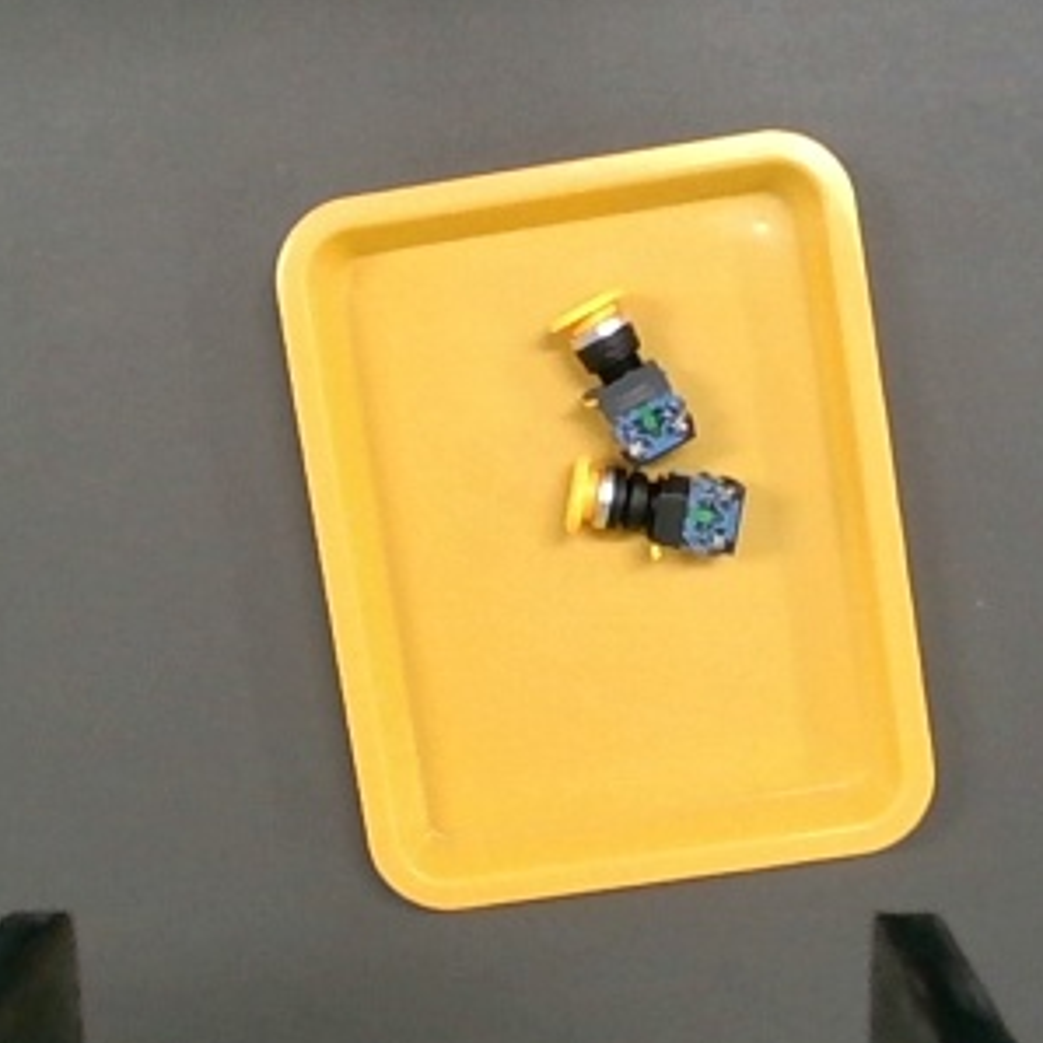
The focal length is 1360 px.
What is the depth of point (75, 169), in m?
0.650
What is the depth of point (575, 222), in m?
0.639
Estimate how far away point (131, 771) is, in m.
0.673
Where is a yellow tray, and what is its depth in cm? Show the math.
Location: (586, 715)
Endpoints: (553, 164), (662, 877)
Size in pixels = sqrt((662 - 553)**2 + (877 - 164)**2) = 721 px
Real size ~ 33.9 cm
Depth = focal length * real size / size in pixels = 1360 * 33.9 / 721 = 63.9 cm
